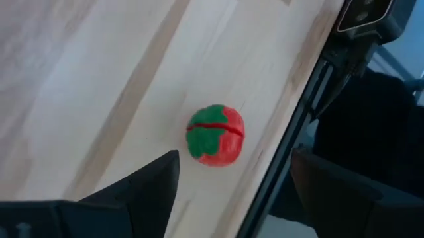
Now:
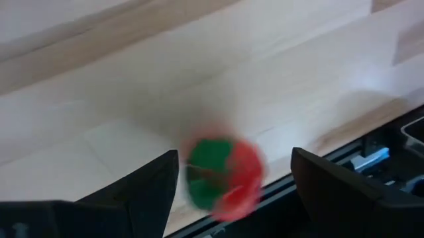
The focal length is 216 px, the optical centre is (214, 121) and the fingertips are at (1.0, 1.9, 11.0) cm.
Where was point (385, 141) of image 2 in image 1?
[340, 45]
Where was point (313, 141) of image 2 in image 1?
[285, 84]
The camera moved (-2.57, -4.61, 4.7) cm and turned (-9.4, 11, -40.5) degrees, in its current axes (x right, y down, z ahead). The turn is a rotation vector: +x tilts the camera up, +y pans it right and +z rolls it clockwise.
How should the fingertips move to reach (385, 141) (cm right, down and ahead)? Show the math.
In image 1: (340, 45)
Lens distortion: small
With the camera's turn undone = (340, 45) rotated by (9.4, -11, 40.5) degrees = (324, 99)
Shift in x = 324 - 385 = -61 px
Pixels from centre = 324 - 214 = 110 px
Depth = (focal length * move right - pixels from centre * move ahead) / shift = (216 * (-2.57) - 110 * 4.7) / (-61) = (-555.12 - 517) / (-61) = -1072.12 / (-61) = 17.6 cm
Right of the camera ~ 14.2 cm
Down from the camera ~ 1.7 cm
From the fingertips = (right, down, depth) - fingertips = (14.2, 1.7, 17.6) - (1.0, 1.9, 11.0) = (13.2, -0.2, 6.6) cm
Between the fingers? no
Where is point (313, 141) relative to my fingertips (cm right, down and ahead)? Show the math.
In image 1: (285, 84)
Lens distortion: small
With the camera's turn undone = (285, 84) rotated by (9.4, -11, 40.5) degrees = (264, 93)
Shift in x = 264 - 313 = -49 px
Pixels from centre = 264 - 214 = 50 px
Depth = (focal length * move right - pixels from centre * move ahead) / shift = (216 * (-2.57) - 50 * 4.7) / (-49) = (-555.12 - 235) / (-49) = -790.12 / (-49) = 16.1 cm
Right of the camera = (x - centre x) * depth / focal length = (313 - 214) * 16.1 / 216 = 7.4 cm
Down from the camera = (y - centre y) * depth / focal length = (141 - 121) * 16.1 / 216 = 1.5 cm
From the fingertips = (right, down, depth) - fingertips = (7.4, 1.5, 16.1) - (1.0, 1.9, 11.0) = (6.4, -0.4, 5.1) cm
Between the fingers? no
